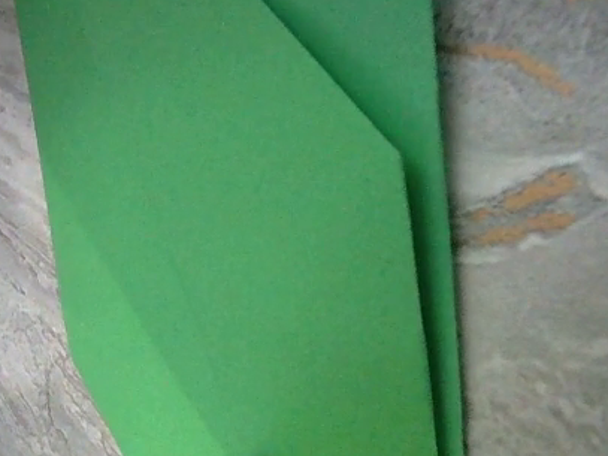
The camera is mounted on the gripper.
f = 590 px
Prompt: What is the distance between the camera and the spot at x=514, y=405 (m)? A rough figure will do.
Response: 0.06 m.

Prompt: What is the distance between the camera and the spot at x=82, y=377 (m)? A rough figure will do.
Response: 0.13 m.

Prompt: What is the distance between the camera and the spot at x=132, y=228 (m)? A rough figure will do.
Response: 0.10 m.

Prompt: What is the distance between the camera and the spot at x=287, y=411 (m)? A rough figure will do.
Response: 0.08 m.

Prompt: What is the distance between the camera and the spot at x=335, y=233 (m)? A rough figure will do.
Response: 0.07 m.

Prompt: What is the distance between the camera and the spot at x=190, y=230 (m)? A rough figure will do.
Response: 0.09 m.

